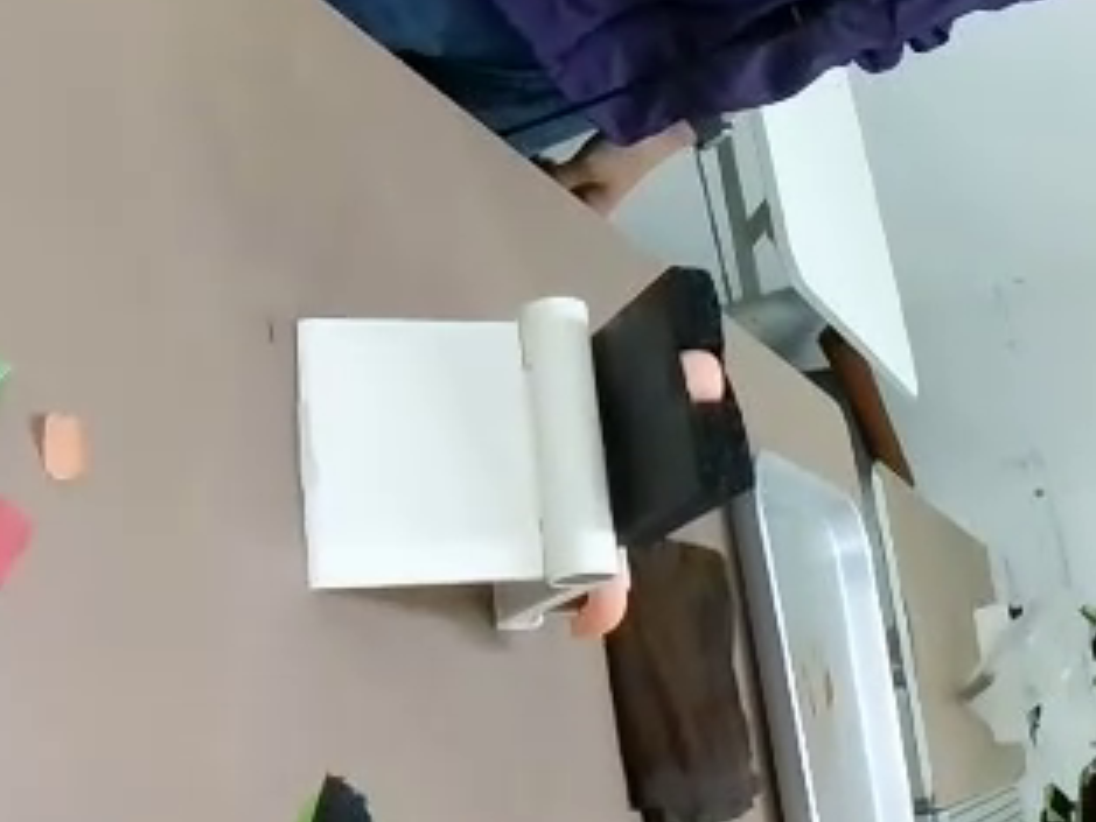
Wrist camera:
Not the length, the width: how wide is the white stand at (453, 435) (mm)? About 109 millimetres, judging by the image.
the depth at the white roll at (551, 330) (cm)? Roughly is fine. 47 centimetres.
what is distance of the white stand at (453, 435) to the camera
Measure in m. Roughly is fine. Estimated at 0.46 metres.
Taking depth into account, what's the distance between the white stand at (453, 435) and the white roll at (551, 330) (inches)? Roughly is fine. The distance is about 2 inches.
